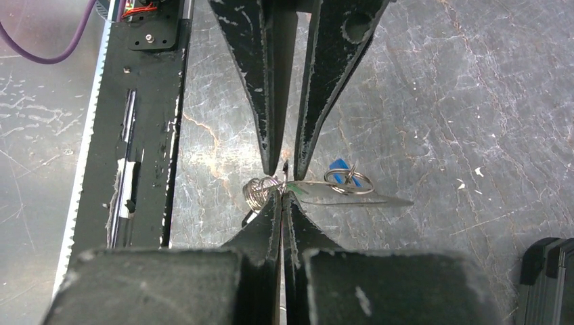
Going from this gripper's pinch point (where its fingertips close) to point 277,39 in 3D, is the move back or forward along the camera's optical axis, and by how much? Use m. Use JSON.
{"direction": "back", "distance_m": 0.046}

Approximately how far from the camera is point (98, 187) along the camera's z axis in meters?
0.361

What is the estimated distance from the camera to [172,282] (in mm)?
32

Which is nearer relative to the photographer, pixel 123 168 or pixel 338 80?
pixel 338 80

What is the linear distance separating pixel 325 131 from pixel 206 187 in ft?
0.519

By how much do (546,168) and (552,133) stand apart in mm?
42

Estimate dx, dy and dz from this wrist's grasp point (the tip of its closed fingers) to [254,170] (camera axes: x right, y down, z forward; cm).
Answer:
(-3.6, -0.8, 19.8)

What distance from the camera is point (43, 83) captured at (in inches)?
16.08

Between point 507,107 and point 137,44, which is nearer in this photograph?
point 507,107

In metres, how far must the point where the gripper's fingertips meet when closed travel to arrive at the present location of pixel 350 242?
0.195

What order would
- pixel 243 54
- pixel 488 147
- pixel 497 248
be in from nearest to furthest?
1. pixel 243 54
2. pixel 497 248
3. pixel 488 147

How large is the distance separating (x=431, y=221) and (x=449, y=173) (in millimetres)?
57

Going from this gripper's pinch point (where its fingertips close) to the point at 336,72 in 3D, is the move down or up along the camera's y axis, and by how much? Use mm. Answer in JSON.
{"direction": "up", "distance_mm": 47}

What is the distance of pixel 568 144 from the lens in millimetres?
315

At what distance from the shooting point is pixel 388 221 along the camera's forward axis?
0.318 meters

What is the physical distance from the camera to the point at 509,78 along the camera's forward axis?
0.339 metres

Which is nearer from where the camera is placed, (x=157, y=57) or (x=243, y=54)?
(x=243, y=54)

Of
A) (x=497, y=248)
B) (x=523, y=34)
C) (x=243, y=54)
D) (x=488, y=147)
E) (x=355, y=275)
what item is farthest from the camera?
(x=523, y=34)

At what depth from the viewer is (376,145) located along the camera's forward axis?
0.338 meters

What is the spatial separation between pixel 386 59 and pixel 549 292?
28.1 cm

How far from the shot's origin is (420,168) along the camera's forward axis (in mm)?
327

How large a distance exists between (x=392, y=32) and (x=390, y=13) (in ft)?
0.093

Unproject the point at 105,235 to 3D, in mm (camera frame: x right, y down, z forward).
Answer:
(-215, 86, 346)

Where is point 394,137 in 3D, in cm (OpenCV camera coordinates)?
(12.6, -3.0, 33.8)

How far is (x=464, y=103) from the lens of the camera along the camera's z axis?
338 millimetres

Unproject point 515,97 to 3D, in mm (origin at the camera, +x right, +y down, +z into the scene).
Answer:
(264, -75, 333)

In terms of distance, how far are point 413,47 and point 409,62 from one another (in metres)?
0.023
